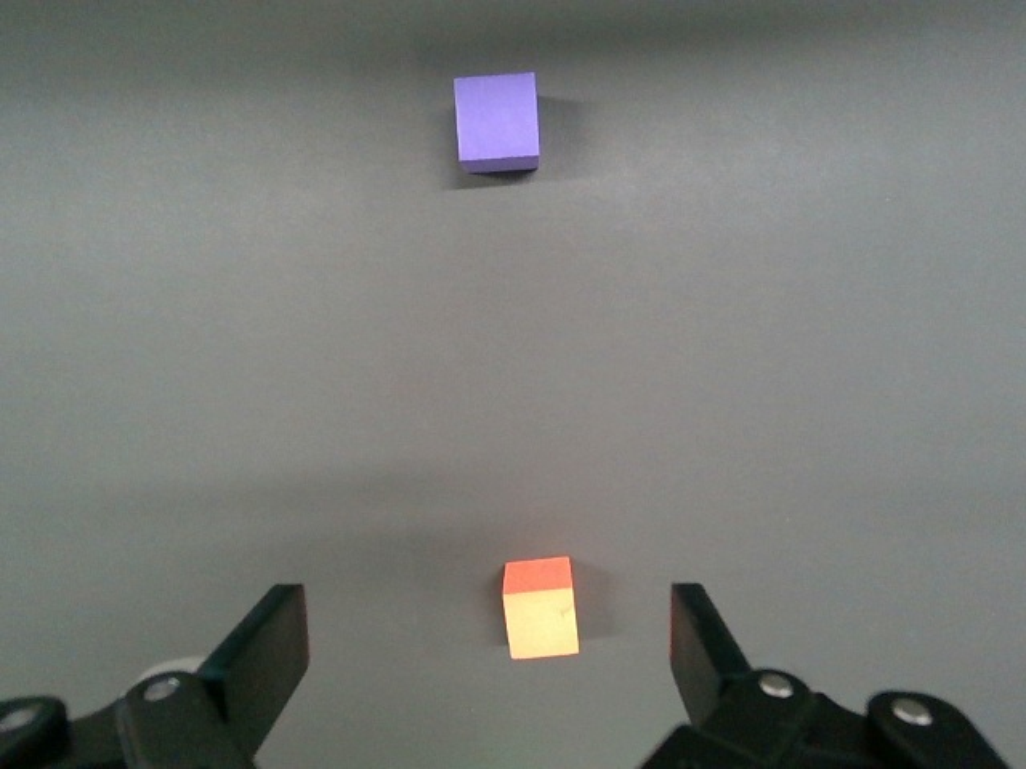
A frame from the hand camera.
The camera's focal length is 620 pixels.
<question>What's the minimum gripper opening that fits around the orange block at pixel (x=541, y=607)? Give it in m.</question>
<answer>0.060m</answer>
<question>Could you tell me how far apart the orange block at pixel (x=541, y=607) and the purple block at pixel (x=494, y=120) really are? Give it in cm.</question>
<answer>39.7cm</answer>
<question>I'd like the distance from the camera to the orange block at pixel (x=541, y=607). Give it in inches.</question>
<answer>20.9in</answer>
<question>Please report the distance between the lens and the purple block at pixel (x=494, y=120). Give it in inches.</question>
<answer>18.4in</answer>
